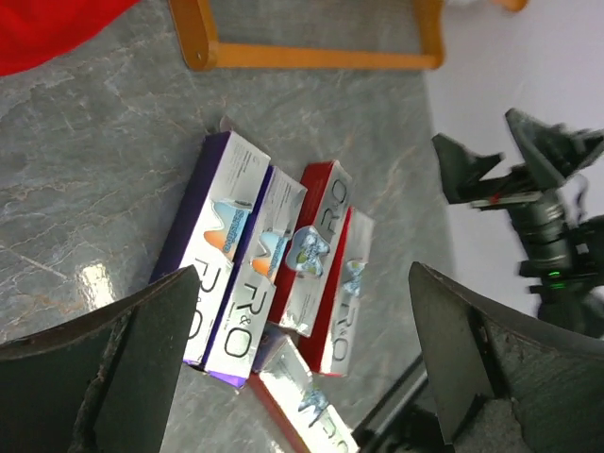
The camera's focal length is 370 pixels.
From the purple cardboard toothpaste box @ (212, 237), how far is pixel (528, 339)?
a) 40 centimeters
b) 25 centimeters
Answer: b
From pixel (204, 184), how far is pixel (491, 302)?
a) 16 centimeters
b) 25 centimeters
Answer: b
From pixel (300, 395), how far is pixel (137, 203)?
a) 11 centimeters
b) 51 centimeters
c) 5 centimeters
d) 24 centimeters
Answer: d
